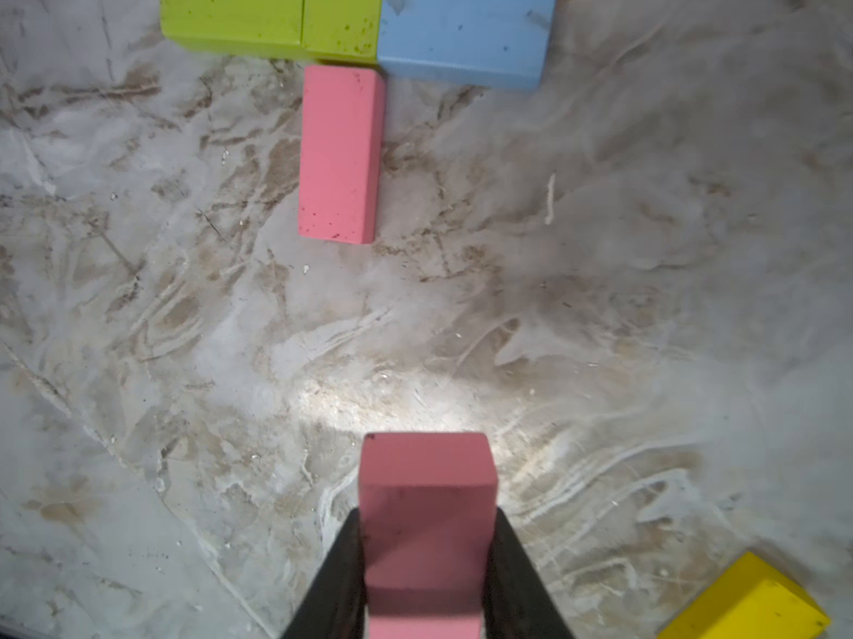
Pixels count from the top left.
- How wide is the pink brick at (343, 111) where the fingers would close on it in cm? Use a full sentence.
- The pink brick at (343, 111) is approximately 3.1 cm in width.
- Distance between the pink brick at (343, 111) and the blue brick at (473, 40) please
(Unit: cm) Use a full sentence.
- A straight line from the pink brick at (343, 111) to the blue brick at (473, 40) would be 5.3 cm long.
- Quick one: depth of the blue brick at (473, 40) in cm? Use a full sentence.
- From the lens, the blue brick at (473, 40) is about 12.9 cm away.
